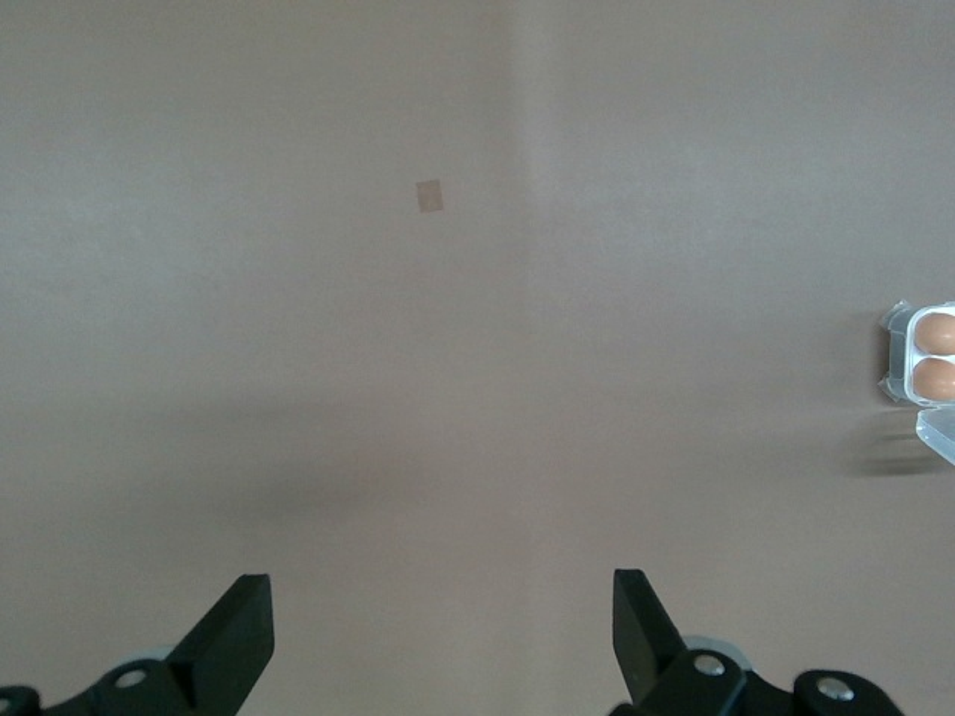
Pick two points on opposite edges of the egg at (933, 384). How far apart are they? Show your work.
Real size ~ 4.1 cm
Endpoints: (933, 358), (933, 399)
Size in pixels = 399 - 358 = 41 px
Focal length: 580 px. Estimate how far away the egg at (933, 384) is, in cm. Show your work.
Depth = focal length * real size / size in pixels = 580 * 4.1 / 41 = 58.0 cm
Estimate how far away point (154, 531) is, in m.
0.611
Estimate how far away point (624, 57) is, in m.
0.556
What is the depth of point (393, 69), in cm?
55.4
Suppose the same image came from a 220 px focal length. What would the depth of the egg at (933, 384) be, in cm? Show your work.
Depth = focal length * real size / size in pixels = 220 * 4.1 / 41 = 22.0 cm
